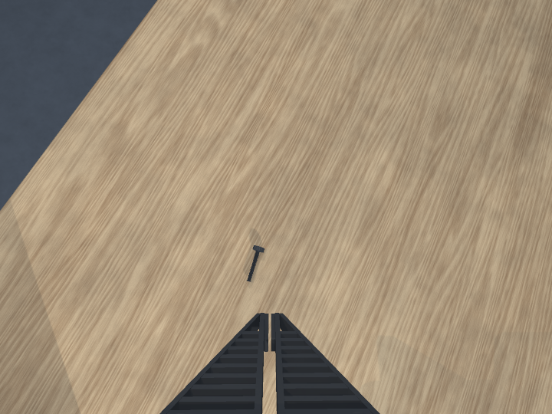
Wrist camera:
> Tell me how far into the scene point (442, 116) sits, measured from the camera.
16.5 in
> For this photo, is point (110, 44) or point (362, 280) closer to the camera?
point (362, 280)
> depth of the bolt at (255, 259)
13.5 in
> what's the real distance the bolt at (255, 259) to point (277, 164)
4.3 in
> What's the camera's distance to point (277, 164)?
14.8 in
